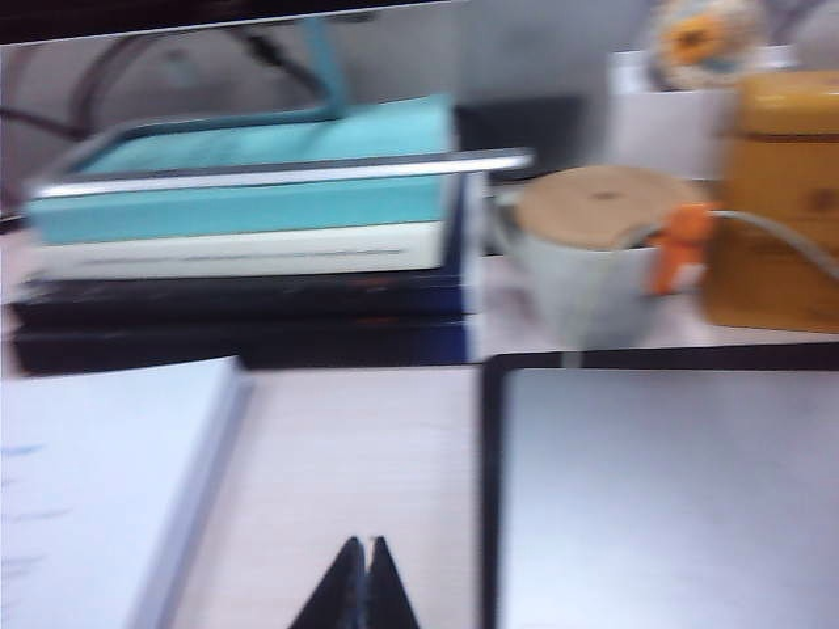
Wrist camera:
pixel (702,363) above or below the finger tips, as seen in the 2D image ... above
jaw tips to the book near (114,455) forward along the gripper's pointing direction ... 14 centimetres
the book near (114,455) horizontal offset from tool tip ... left: 14 centimetres
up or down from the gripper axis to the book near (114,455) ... down
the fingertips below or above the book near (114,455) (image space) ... below
